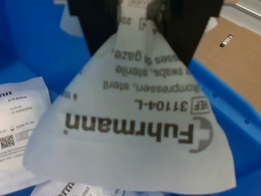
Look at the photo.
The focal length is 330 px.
Input: From the camera's point of view, is the white packet at <137, 131> more than 6.4 centimeters away?
a: Yes
b: No
Output: a
Input: closer one? the spot at pixel <259, 53> / the spot at pixel <48, 190>
a: the spot at pixel <259, 53>
b: the spot at pixel <48, 190>
Output: b
Input: How much distance separates the camera from the spot at pixel <43, 22>?
a: 21.8 centimeters
b: 43.7 centimeters
c: 62.0 centimeters
d: 30.9 centimeters
Output: a
Input: How far does the camera sit from the spot at pixel <156, 111>?
a: 5.5 centimeters
b: 16.9 centimeters
c: 9.6 centimeters
Output: c
Input: distance from the white packet at <137, 131> to the spot at pixel <206, 39>?
a: 59.6 centimeters
b: 114.1 centimeters
c: 31.1 centimeters
Output: c
